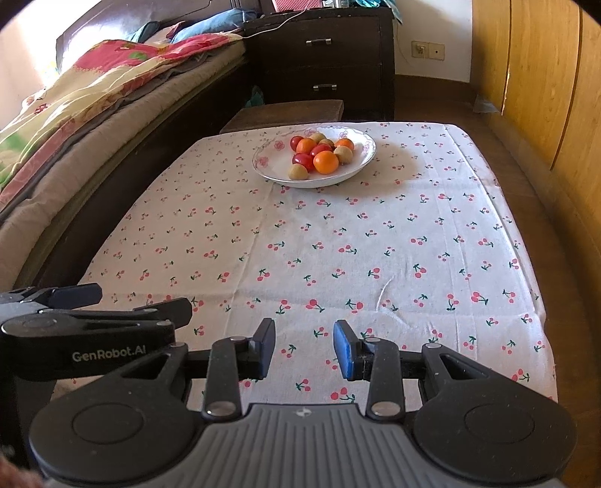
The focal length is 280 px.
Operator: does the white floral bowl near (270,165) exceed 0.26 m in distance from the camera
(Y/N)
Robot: Y
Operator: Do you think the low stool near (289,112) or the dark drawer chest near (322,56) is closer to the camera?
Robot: The low stool
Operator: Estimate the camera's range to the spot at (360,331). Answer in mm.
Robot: 237 mm
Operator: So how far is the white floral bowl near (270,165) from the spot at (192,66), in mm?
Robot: 514 mm
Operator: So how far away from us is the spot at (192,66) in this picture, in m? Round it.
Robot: 0.60 m
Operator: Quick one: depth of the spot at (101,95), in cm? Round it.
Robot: 38 cm
